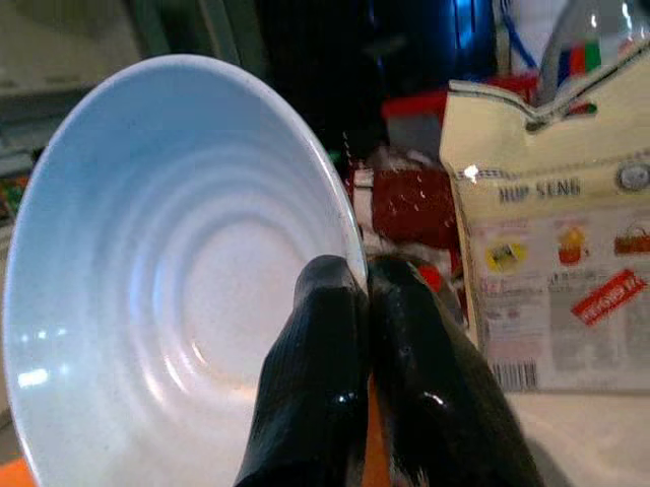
The camera sees the cracker box near (564, 274) at a depth of 26.4 centimeters.
The camera is separated from the spot at pixel (517, 123) by 28.9 centimeters.
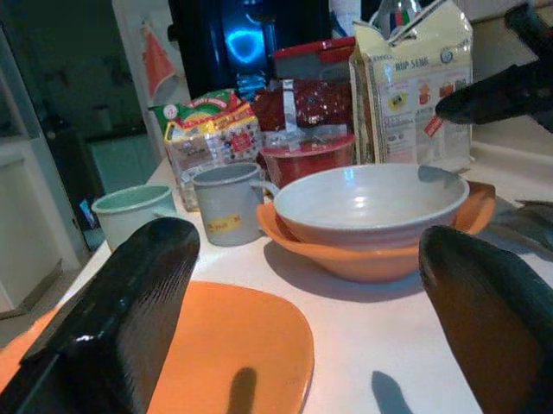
The camera sees the spot at pixel (426, 180) at a depth of 34.3 centimeters.
The camera is separated from the bowl near (371, 203) by 36.0 centimeters.
